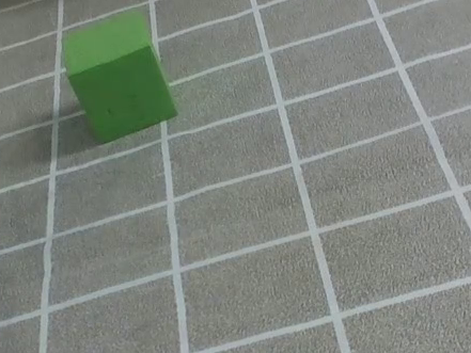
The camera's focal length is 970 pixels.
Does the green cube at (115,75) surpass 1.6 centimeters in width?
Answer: Yes
